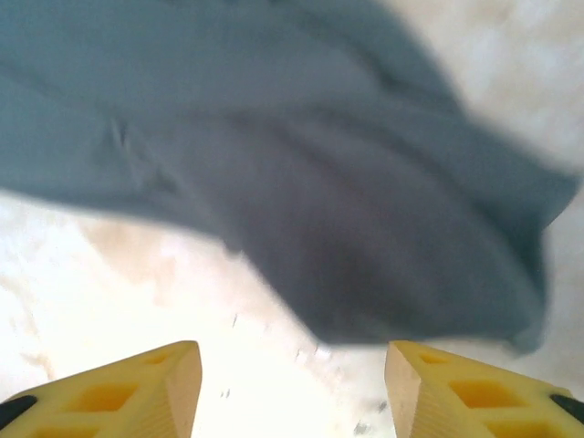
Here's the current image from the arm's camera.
Q1. Find the depth of the bare pale marbled counter at (138,275). (Unit: centimetres) Reply in plain English.
A1. The range from the camera to the bare pale marbled counter at (138,275) is 20.2 centimeters.

Q2. What's the distance from my viewpoint to the spot at (516,274) (centimetres)? Reply in plain English.
A2. Looking through the camera, the spot at (516,274) is about 18.8 centimeters away.

Q3. How far away from the viewer does the spot at (36,297) sit (centimetres)? Reply in plain English.
A3. The camera is separated from the spot at (36,297) by 20.4 centimeters.

Q4. is the camera less than 41 centimeters away from the spot at (292,393)
Yes or no?
A4. yes

Q5. What's the length of the vector from the spot at (36,297) to the bare pale marbled counter at (138,275) (centimetres)? Reply in plain English.
A5. The 3D distance between the spot at (36,297) and the bare pale marbled counter at (138,275) comes to 6.2 centimeters.

Q6. At what distance from the camera does the spot at (67,77) appear (centimetres)? Reply in plain English.
A6. In this image, the depth of the spot at (67,77) is roughly 21.6 centimeters.

